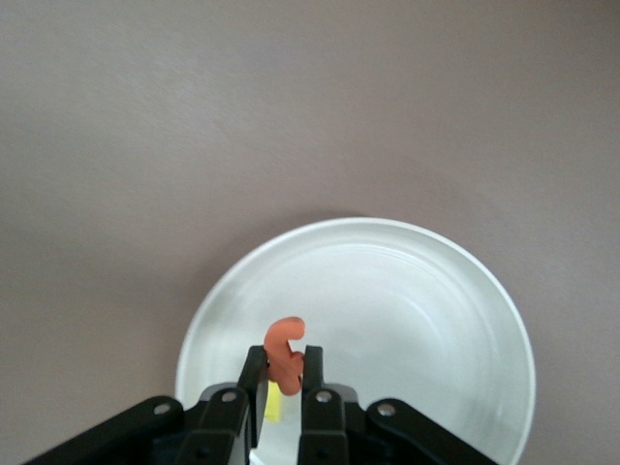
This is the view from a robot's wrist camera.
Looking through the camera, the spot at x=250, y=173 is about twenty-two centimetres away.
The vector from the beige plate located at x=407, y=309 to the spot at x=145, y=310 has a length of fifteen centimetres.
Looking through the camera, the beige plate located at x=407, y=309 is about twenty-two centimetres away.
